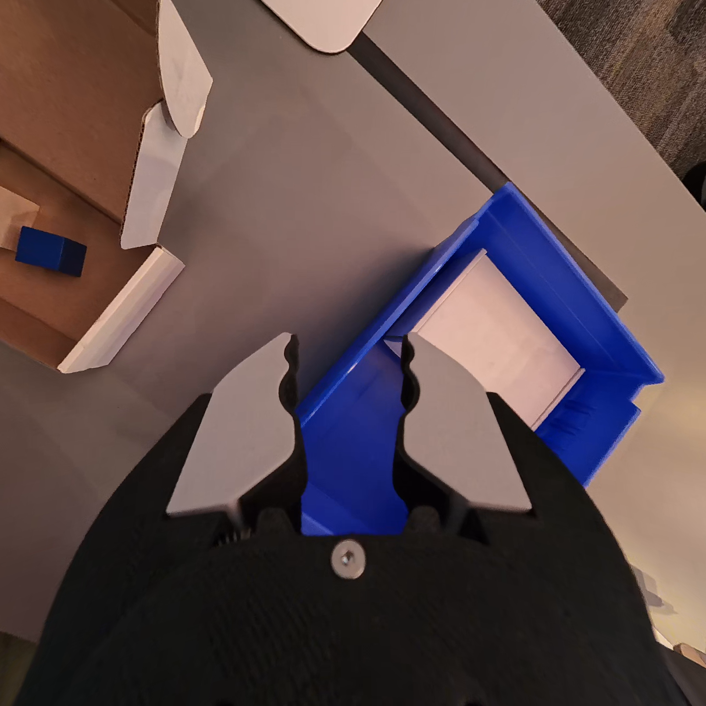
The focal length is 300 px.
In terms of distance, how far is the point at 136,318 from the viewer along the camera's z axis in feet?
0.766

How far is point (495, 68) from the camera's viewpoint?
0.977 feet

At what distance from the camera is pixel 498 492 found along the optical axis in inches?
2.54

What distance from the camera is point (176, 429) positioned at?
0.264 ft

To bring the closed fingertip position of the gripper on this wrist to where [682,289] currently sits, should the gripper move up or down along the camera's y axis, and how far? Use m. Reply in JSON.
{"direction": "up", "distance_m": 0.074}

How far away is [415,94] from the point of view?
0.927 ft

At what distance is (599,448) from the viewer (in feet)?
0.805

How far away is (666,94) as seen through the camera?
1.208m

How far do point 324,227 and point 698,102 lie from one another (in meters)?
2.007

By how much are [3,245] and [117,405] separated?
0.447 feet

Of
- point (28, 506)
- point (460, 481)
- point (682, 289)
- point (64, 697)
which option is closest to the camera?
point (64, 697)

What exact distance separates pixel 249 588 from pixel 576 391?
1.104 ft

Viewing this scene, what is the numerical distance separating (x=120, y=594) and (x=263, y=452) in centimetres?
3.3

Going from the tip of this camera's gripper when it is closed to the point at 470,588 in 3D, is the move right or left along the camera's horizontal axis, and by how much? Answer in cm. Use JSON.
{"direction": "right", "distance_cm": 2.0}

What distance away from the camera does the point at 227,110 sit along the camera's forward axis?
0.249m

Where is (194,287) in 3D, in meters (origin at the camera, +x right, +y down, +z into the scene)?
(-0.137, -0.056, 0.256)

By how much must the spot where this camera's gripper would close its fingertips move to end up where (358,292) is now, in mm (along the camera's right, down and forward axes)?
(7, -52, 143)

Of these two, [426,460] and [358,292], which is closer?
[426,460]

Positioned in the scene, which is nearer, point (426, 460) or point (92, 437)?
point (426, 460)

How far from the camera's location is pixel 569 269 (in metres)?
0.221

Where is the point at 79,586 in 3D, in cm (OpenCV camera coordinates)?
(-4.6, 4.0, 5.0)

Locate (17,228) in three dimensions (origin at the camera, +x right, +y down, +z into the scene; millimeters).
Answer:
(-243, -90, 215)

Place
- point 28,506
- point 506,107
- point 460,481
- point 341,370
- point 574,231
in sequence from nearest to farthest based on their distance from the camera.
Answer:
point 460,481 < point 341,370 < point 28,506 < point 506,107 < point 574,231

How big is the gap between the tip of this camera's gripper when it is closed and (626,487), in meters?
0.481

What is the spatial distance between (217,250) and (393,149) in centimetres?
19.0

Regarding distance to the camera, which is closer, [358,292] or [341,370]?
[341,370]

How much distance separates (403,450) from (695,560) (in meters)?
0.718
